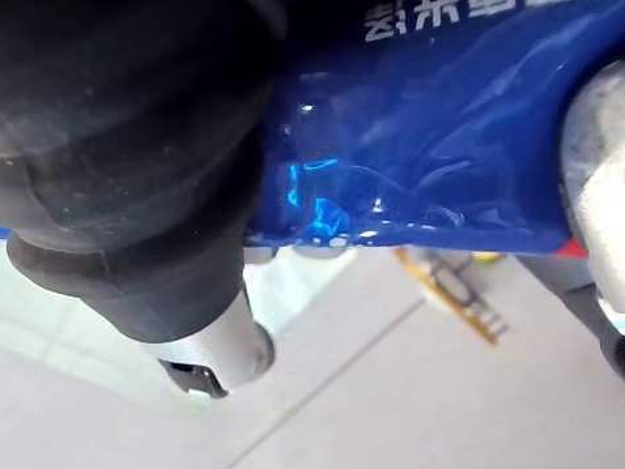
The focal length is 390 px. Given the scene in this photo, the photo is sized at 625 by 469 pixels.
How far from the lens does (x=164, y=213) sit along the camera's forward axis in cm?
6.3

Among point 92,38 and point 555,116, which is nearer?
point 92,38

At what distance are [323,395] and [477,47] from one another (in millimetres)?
982

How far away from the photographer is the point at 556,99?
0.226 feet

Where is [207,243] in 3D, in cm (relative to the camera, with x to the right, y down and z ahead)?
(-1.9, 0.2, 7.2)

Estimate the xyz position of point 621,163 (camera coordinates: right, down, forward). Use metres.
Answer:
(0.051, -0.012, 0.069)

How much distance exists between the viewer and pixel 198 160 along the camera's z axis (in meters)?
0.06

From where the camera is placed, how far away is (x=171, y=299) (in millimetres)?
78

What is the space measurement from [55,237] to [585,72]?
88mm

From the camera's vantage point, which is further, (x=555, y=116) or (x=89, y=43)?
(x=555, y=116)

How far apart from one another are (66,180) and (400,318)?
36.46 inches

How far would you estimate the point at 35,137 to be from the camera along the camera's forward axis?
0.160 feet

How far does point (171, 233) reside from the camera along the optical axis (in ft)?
0.22

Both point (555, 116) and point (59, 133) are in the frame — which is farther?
point (555, 116)

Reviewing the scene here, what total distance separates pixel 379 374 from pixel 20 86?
39.48 inches

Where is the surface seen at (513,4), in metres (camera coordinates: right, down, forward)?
(0.032, -0.036, 0.066)

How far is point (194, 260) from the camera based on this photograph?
0.07 meters

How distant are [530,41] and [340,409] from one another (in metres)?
1.03

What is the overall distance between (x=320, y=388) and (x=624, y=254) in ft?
3.14

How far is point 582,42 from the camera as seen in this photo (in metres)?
0.06

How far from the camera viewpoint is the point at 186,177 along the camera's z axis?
60mm
